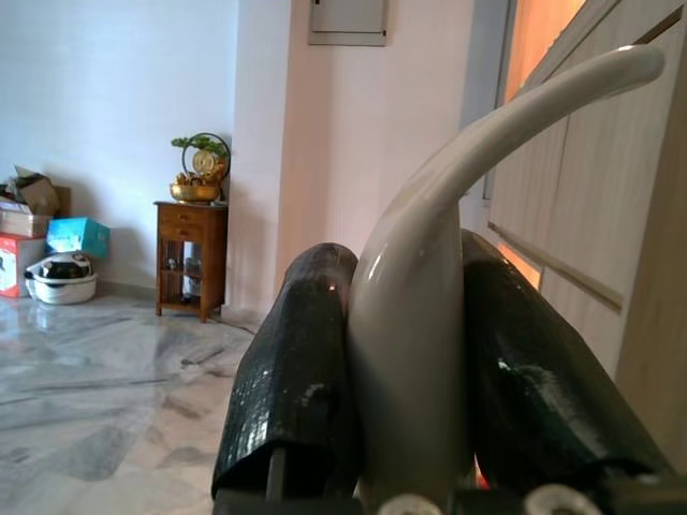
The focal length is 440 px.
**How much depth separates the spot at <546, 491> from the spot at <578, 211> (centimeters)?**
It's 72.7 centimeters deeper.

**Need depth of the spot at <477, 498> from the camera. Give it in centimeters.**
Its depth is about 6.9 centimeters.

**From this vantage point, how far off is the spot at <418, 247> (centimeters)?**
The camera is 6.6 centimeters from the spot at <418, 247>.

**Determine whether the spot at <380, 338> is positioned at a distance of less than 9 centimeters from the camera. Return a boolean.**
true

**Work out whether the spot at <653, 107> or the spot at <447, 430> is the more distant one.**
My answer is the spot at <653, 107>.

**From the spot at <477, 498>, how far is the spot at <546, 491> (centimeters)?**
Best guess: 1.8 centimeters.

